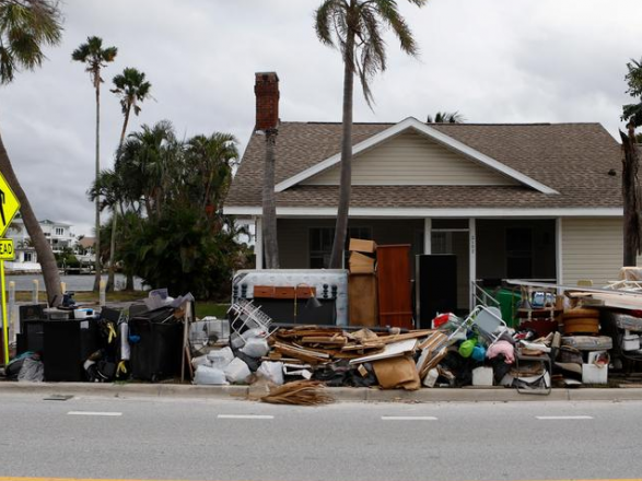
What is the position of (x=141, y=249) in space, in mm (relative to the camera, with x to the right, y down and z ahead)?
(-6008, 313, 27869)

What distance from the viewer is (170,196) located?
41305mm

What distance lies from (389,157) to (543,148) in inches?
249

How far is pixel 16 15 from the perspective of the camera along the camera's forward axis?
1572 centimetres

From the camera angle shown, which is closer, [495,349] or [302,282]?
[495,349]

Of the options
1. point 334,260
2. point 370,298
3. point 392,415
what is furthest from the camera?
point 334,260

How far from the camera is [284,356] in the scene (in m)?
11.6

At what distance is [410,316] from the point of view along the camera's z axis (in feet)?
46.3

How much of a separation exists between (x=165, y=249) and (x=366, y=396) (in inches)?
730

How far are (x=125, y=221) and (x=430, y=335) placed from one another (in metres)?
30.6

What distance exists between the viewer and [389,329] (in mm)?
12509

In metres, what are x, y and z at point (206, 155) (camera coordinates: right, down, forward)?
(-5.73, -4.25, 41.40)

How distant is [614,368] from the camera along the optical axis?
38.0 ft

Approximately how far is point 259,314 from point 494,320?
4416 millimetres

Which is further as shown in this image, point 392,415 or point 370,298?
point 370,298

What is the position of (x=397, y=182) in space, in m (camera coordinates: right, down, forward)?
(1.90, -1.44, 20.16)

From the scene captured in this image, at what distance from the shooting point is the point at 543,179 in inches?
804

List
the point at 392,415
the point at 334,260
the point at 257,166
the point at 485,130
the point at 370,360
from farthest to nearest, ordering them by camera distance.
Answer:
the point at 485,130
the point at 257,166
the point at 334,260
the point at 370,360
the point at 392,415

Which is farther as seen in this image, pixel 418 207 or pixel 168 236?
pixel 168 236

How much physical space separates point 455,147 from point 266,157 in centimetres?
483

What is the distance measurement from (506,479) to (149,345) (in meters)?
6.38

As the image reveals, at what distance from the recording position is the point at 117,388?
35.8ft

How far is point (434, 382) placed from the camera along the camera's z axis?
10789 millimetres
